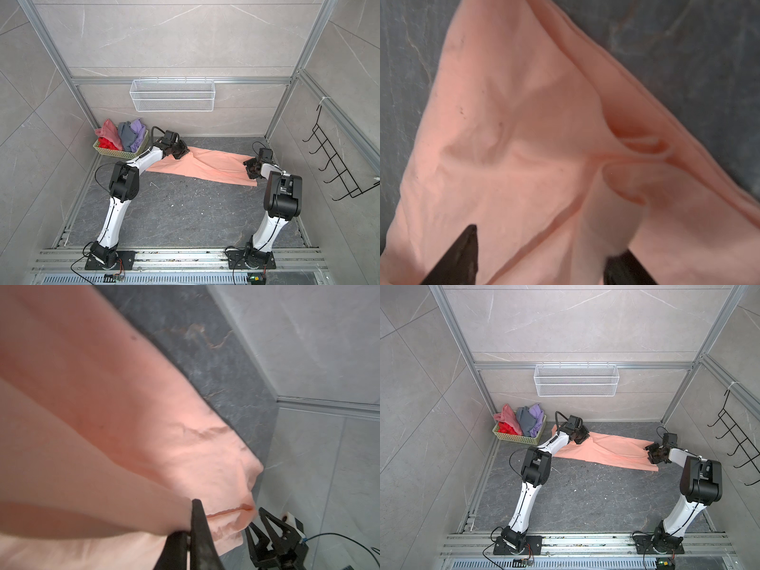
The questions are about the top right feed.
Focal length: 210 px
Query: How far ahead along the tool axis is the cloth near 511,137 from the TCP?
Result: About 1.9 inches.
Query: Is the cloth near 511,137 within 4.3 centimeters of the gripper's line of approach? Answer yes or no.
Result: Yes.
